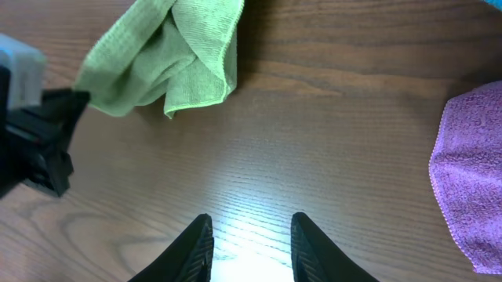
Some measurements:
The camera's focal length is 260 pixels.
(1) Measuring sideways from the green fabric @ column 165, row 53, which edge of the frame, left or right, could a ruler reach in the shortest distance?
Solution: Left
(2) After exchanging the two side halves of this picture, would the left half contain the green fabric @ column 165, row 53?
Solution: No
